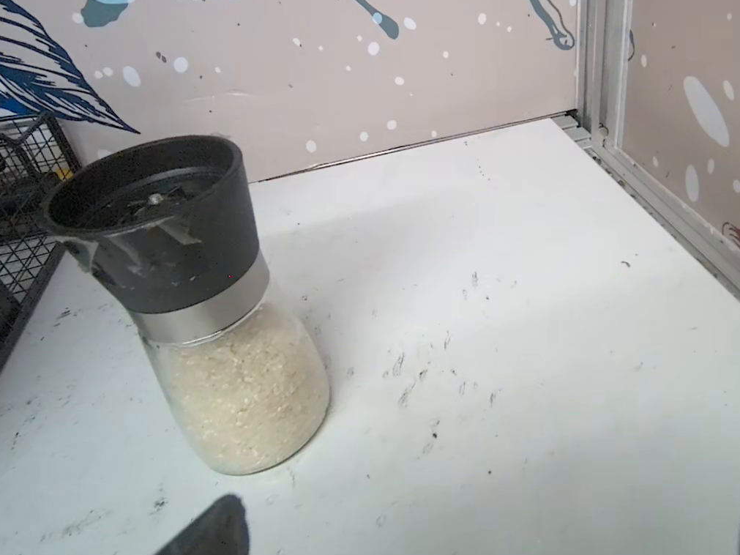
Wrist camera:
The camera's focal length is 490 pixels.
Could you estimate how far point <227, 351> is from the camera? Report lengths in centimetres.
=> 21 centimetres
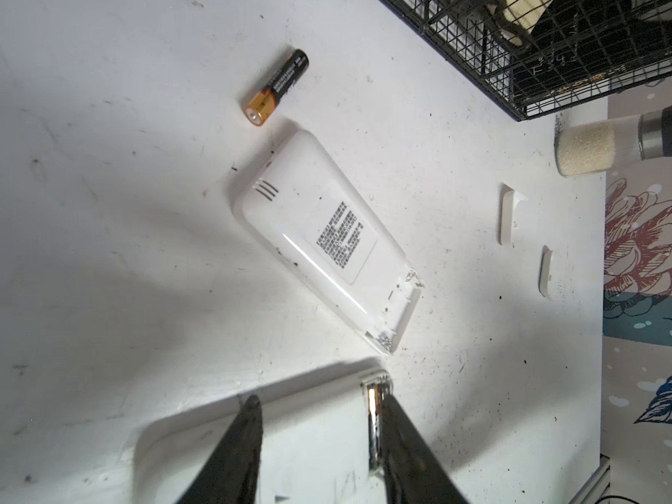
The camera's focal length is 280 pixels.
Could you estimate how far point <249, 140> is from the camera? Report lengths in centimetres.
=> 13 centimetres
